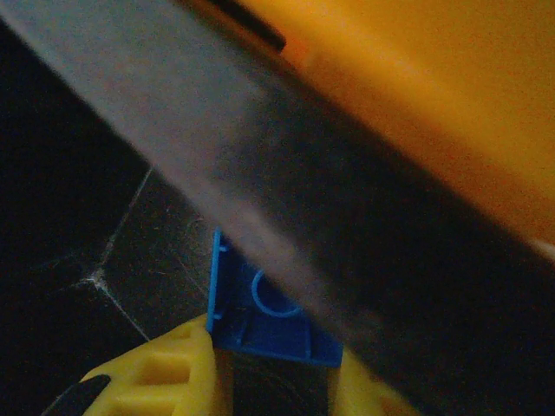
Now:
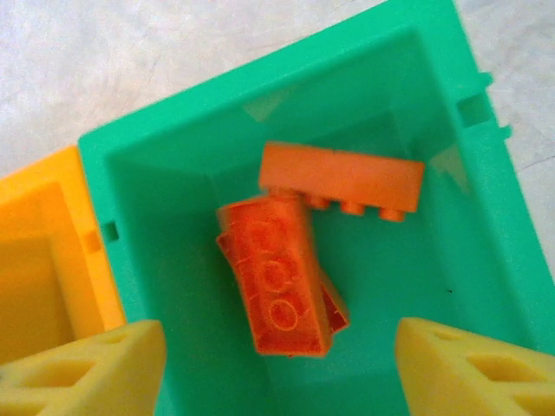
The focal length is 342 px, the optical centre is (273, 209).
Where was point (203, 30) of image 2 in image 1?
out of view
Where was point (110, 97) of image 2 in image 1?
out of view
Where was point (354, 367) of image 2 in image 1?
out of view
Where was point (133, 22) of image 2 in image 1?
out of view
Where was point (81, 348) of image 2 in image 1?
on the gripper
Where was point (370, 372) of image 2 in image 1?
out of view
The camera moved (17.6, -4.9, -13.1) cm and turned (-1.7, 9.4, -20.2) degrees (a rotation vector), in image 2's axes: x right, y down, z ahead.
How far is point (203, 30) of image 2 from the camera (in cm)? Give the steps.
Match in image 1: out of view, so can't triangulate
Depth by eye ~ 18.6 cm
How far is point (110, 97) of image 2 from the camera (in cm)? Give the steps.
Match in image 1: out of view, so can't triangulate
Depth by eye ~ 20.3 cm
